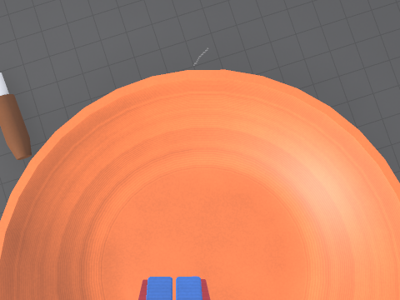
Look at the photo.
Where along the depth axis is the bowl @ (208, 200), counting from the camera? Use inches.
Answer:
7.1 in.
Range to pixel (332, 110)? Use inches.
Answer:
6.1 in.
Please tell me the depth of the plug @ (10, 117) as seen from the camera. Use inches.
Answer:
6.8 in.
Need depth of pixel (215, 59) from the camera. Use inches.
Answer:
7.4 in.
